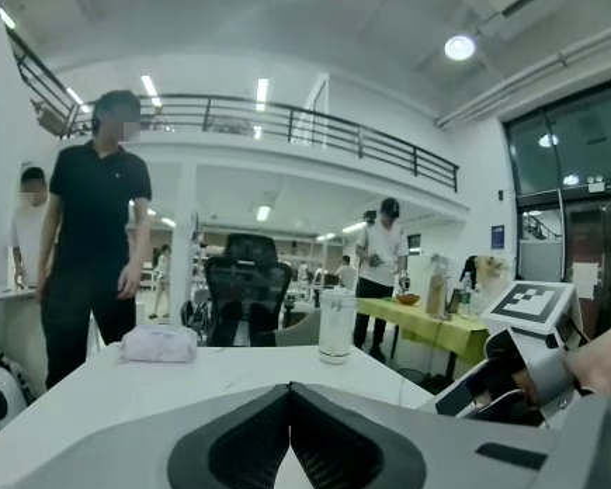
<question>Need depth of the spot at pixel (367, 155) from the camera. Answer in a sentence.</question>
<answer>From the viewpoint of this photo, the spot at pixel (367, 155) is 3865 mm away.</answer>
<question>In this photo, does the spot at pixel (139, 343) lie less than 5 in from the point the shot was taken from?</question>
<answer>nope</answer>
